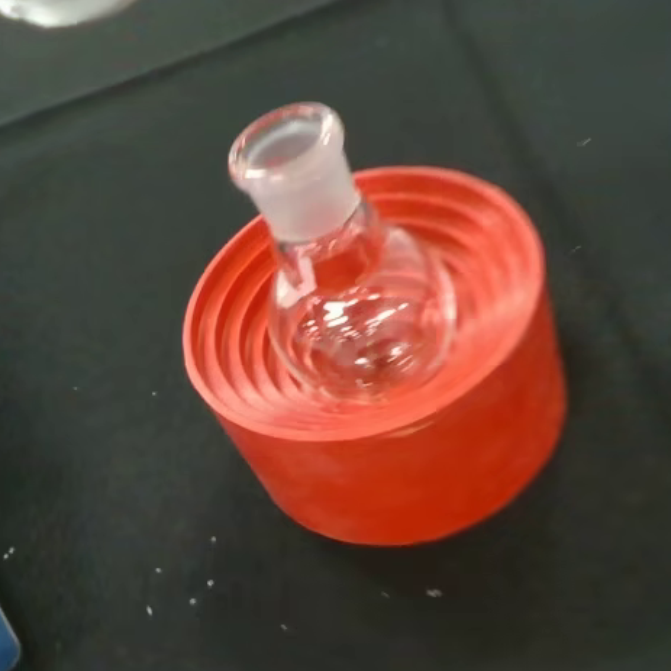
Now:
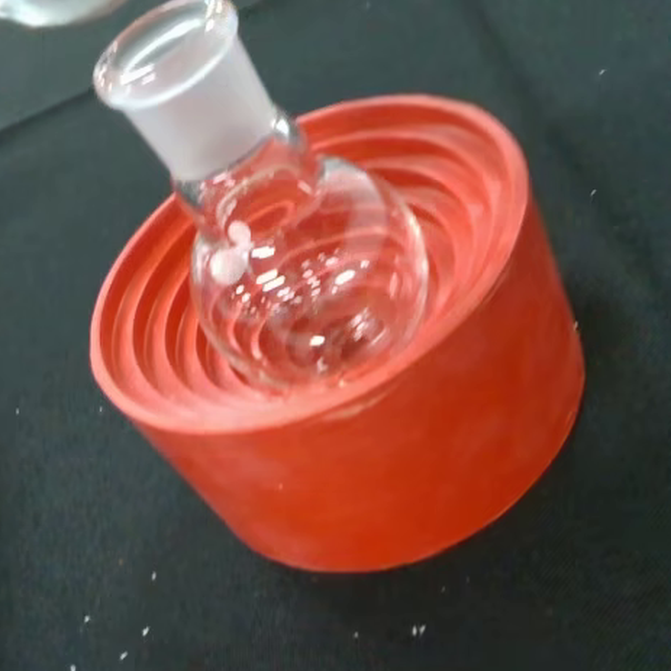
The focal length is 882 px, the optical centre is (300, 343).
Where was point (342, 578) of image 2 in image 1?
[372, 550]
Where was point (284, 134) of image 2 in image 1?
[360, 211]
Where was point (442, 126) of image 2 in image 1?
[471, 201]
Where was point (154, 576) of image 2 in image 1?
[214, 539]
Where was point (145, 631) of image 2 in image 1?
[210, 583]
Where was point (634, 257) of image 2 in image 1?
[607, 307]
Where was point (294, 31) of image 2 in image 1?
[315, 52]
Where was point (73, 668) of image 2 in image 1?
[149, 610]
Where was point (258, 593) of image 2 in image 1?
[303, 557]
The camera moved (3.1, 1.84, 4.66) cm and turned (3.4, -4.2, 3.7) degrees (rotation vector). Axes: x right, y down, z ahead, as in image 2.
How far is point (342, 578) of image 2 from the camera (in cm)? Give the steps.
Same point in image 1: (372, 550)
Lens distortion: small
Without the rotation = (372, 550) rotated by (-3.4, 4.2, -3.7) degrees = (455, 601)
Parallax in x = 455 - 342 = 113 px
Pixels from centre = 455 - 300 = 155 px
Depth = (focal length · move right - pixels from centre · move ahead) / parallax = (882 · 3.1 - 155 · 4.66) / 113 = (2734.2 - 722.3) / 113 = 2011.9 / 113 = 17.8 cm
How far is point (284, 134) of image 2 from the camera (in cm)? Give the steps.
Same point in image 1: (360, 211)
Lens distortion: small
Without the rotation = (360, 211) rotated by (-3.4, 4.2, -3.7) degrees = (418, 258)
Parallax in x = 418 - 284 = 134 px
Pixels from centre = 418 - 300 = 118 px
Depth = (focal length · move right - pixels from centre · move ahead) / parallax = (882 · 3.1 - 118 · 4.66) / 134 = (2734.2 - 549.88) / 134 = 2184.32 / 134 = 16.3 cm
